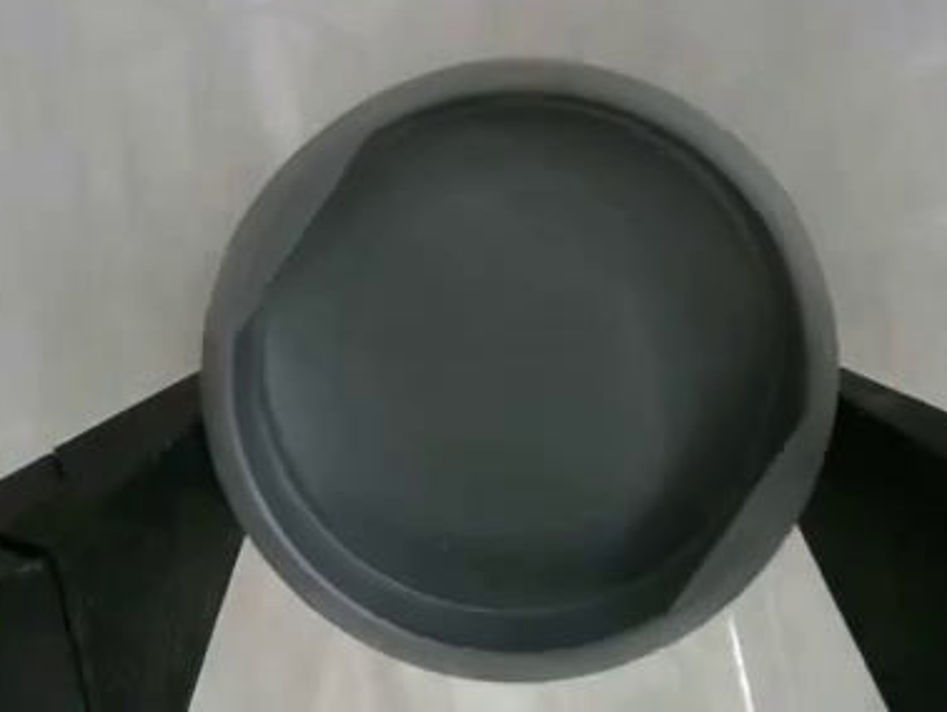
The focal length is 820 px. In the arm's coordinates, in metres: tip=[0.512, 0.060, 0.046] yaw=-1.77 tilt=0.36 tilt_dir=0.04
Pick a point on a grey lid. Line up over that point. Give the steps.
Grey lid: pixel (522, 362)
Going straight down, the gripper lands at: (535, 398)
Error right in the picture ~ -0.001 m
Error up in the picture ~ 0.007 m
Picture right, in the arm's axes = (cos(yaw), sin(yaw)) = (cos(-1.77), sin(-1.77)) = (-0.198, -0.980)
Picture up, in the arm's axes = (-sin(yaw), cos(yaw)) = (0.980, -0.198)
Move = error right * picture right + error up * picture up = -0.001 * (-0.198, -0.980) + 0.007 * (0.980, -0.198) = (0.007, 0.000) m
Target = tip + move = (0.512, 0.060) + (0.007, 0.000) = (0.519, 0.060) m
Distance to move = sqrt(0.007**2 + 0.000**2) = 0.007 m
Already lined up (within 0.02 m)? 0.007 < 0.02, so yes
